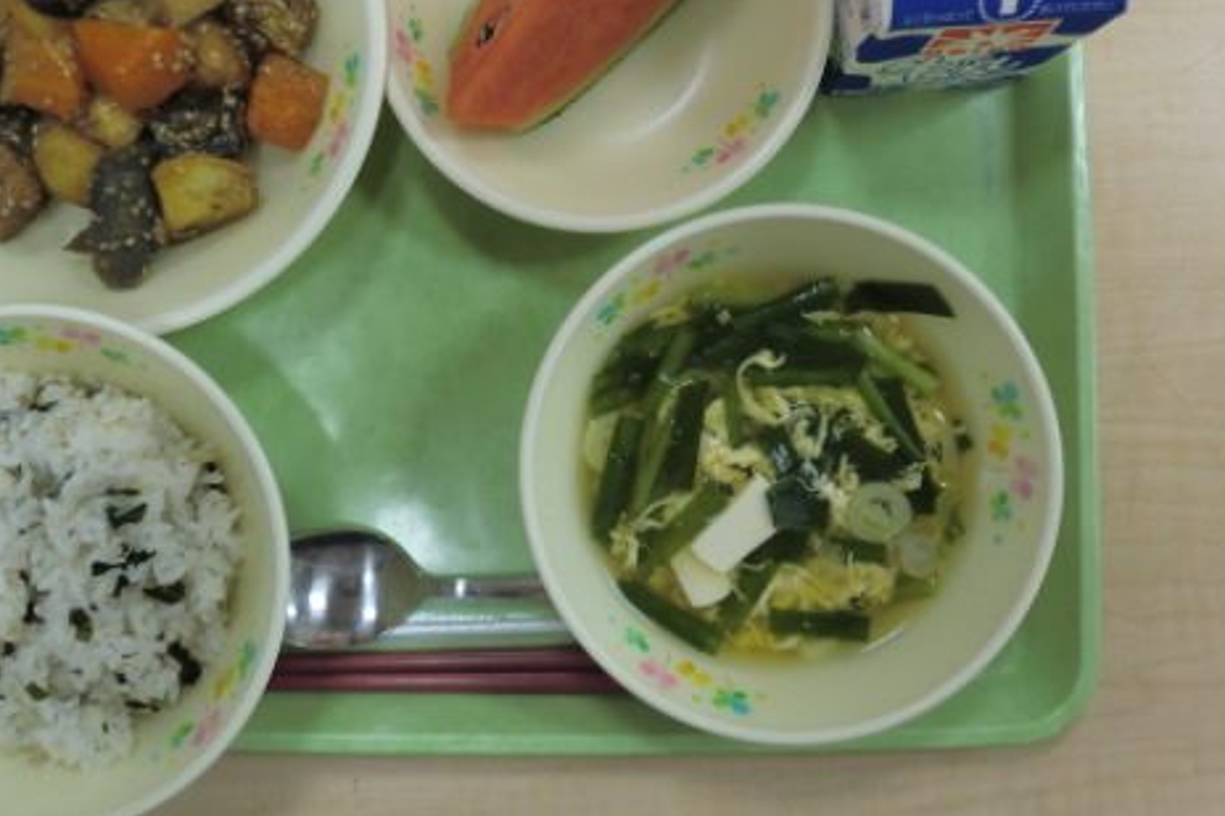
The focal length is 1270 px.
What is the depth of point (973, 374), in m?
0.314
